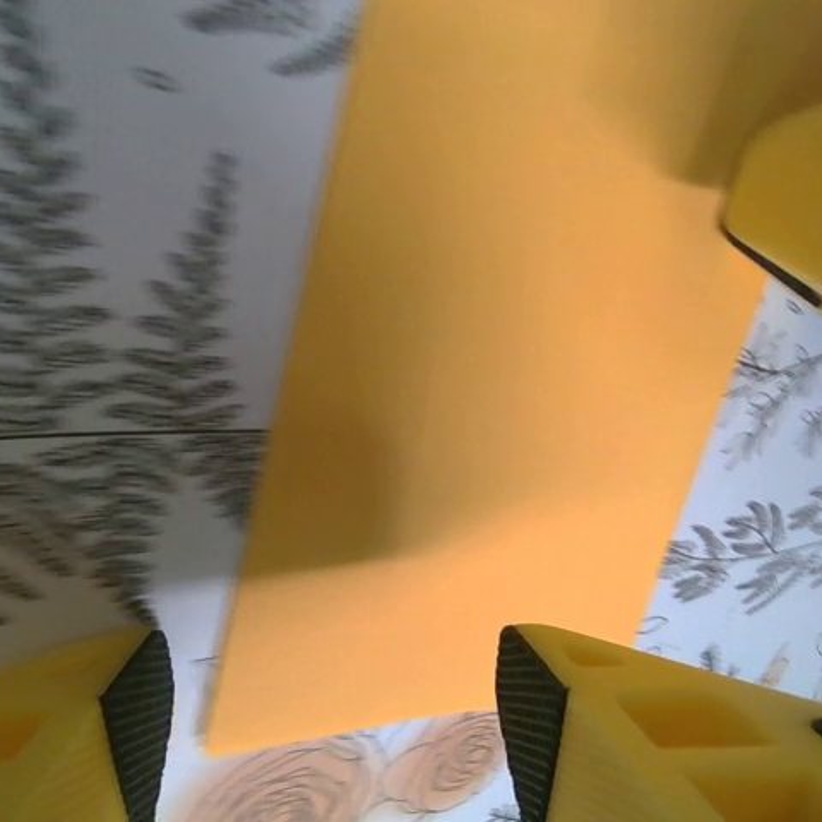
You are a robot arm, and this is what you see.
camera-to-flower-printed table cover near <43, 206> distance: 6.8 cm
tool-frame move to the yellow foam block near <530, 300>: 3.0 cm to the right / 4.3 cm up / 2.9 cm forward
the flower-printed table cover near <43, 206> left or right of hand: left
